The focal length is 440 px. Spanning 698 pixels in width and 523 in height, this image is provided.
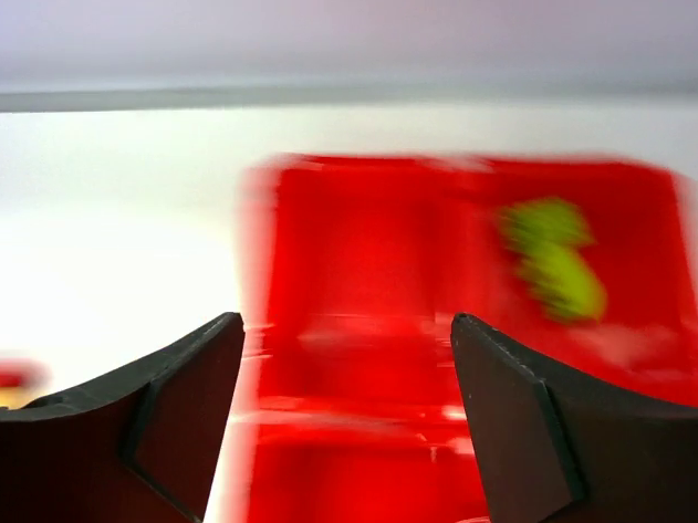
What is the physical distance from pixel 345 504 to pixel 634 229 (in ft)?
0.82

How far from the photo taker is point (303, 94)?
375mm

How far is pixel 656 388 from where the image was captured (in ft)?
0.79

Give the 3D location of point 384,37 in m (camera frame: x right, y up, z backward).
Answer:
(0.028, 0.176, -0.341)

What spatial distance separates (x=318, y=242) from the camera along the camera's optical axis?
1.060 feet

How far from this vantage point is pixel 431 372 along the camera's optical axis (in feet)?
0.95

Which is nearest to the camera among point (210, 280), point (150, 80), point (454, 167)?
point (454, 167)

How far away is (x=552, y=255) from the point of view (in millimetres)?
278

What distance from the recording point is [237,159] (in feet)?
1.16

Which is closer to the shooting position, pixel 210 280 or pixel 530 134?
pixel 210 280

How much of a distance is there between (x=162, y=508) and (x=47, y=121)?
1.340 feet

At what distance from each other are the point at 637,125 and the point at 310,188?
0.857ft

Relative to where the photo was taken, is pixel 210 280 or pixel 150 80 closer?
pixel 210 280

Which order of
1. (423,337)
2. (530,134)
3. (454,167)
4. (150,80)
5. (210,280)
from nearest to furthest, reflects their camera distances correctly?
(454,167)
(423,337)
(210,280)
(530,134)
(150,80)

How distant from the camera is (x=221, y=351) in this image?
0.417 ft

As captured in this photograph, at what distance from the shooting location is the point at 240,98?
0.38 m

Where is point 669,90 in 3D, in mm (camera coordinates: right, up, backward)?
(265, 141, -358)

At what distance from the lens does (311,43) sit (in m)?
0.35

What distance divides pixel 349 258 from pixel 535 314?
0.441ft

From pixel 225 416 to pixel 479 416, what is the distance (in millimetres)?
74

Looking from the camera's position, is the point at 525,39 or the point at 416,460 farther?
the point at 525,39

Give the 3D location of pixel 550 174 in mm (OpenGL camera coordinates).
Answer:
(132, 57, -287)

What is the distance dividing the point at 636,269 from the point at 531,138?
0.13 metres
